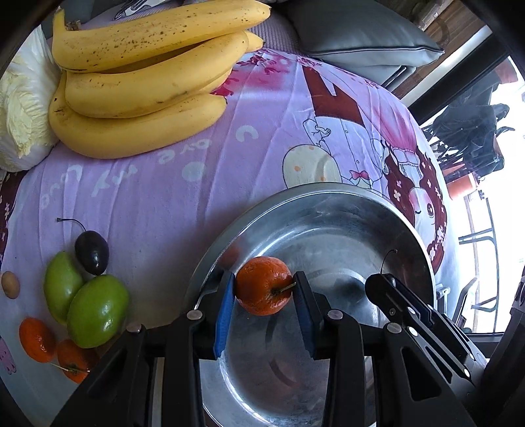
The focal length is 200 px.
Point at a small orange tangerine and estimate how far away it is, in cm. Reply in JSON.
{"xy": [262, 284], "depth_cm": 10.9}
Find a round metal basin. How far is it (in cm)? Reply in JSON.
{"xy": [328, 197], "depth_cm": 13.9}
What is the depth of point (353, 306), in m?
0.157
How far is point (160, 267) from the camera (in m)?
0.123
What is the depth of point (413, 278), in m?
0.159
